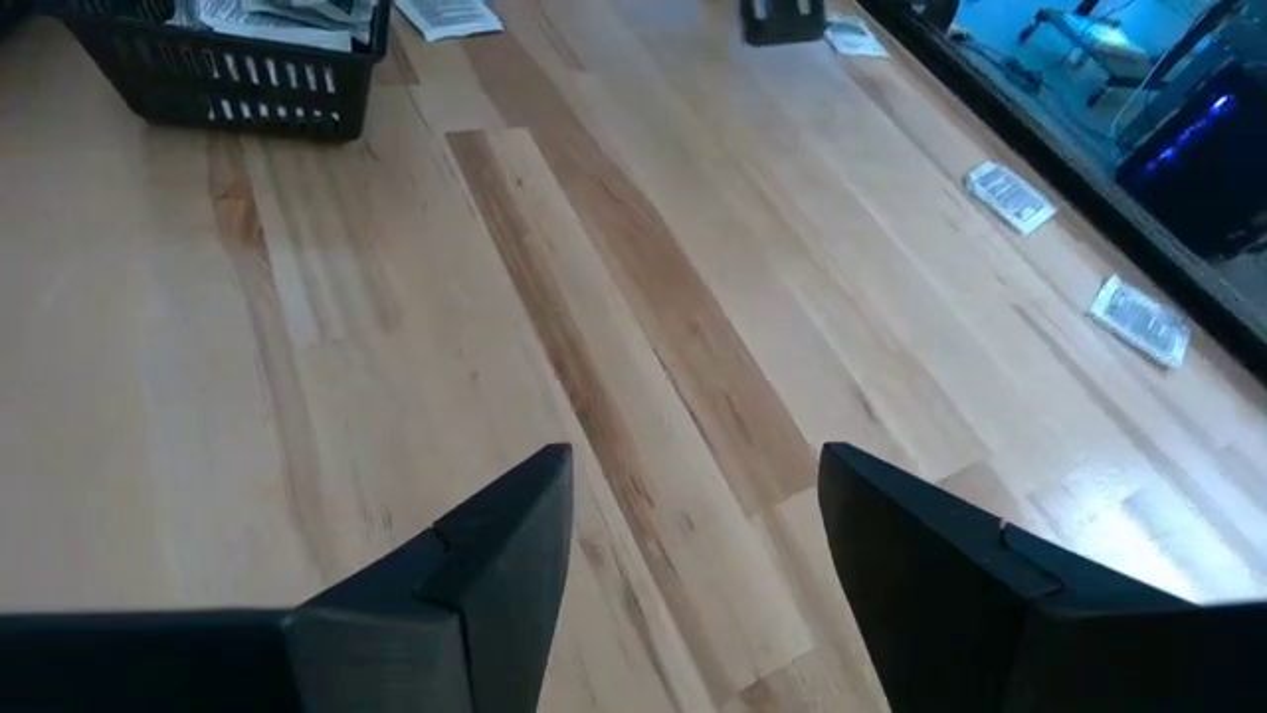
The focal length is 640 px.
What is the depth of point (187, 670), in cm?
3.5
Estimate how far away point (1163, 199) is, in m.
2.44
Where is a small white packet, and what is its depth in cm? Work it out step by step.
Location: (1133, 315)
Edge pixels: (1097, 294), (1184, 348)
Size in pixels = √((1184 - 1097)² + (348 - 294)²) = 102 px
Physical size ≈ 5.8 cm
Depth = focal length · physical size / size in pixels = 640 · 5.8 / 102 = 36.4 cm
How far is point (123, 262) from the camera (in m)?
0.23
